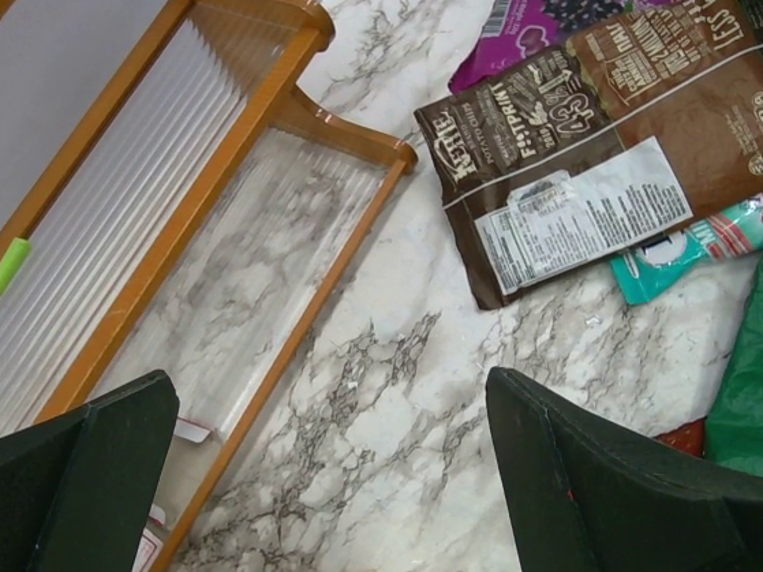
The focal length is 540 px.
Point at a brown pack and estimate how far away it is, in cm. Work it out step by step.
Position in the image: (638, 129)
Edge pixels: (579, 33), (664, 230)
Apparent size = √((664 - 579)² + (230 - 33)²) = 215 px
Real size ≈ 16.2 cm
Depth = focal length · real size / apparent size = 540 · 16.2 / 215 = 40.7 cm
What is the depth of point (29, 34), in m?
0.418
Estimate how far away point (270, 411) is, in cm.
45.1
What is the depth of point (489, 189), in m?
0.409
